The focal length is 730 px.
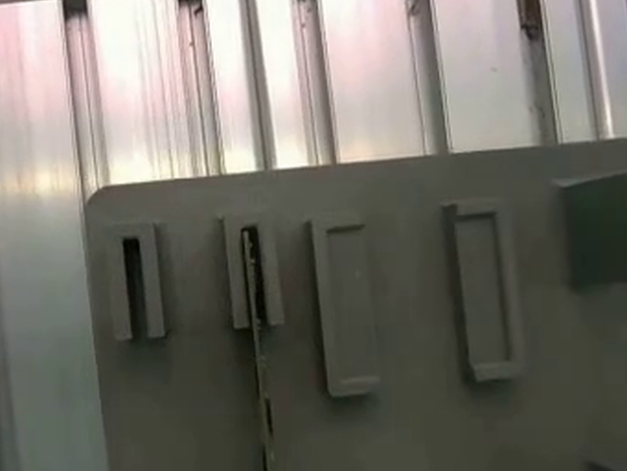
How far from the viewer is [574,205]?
250 millimetres

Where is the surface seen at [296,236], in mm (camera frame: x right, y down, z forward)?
(-6, 0, 241)

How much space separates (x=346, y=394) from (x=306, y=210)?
0.199 ft

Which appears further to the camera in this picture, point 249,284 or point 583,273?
point 583,273

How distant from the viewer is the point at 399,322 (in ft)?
0.81

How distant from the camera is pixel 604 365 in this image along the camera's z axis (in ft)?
0.85

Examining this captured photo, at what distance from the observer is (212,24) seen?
251mm

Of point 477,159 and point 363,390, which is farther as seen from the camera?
point 477,159

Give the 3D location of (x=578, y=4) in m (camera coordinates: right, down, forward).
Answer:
(0.093, -0.082, 0.274)

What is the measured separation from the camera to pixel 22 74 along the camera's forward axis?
24.0 centimetres

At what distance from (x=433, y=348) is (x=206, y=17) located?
0.14 m

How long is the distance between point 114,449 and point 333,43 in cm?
15.7

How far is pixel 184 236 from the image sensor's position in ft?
0.78

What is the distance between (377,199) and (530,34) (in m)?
0.09

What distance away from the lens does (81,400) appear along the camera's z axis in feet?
0.78

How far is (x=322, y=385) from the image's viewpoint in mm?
242

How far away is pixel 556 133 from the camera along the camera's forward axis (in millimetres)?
269

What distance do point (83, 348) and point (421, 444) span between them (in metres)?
0.12

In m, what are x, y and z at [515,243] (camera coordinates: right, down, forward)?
(0.067, 0.003, 0.256)
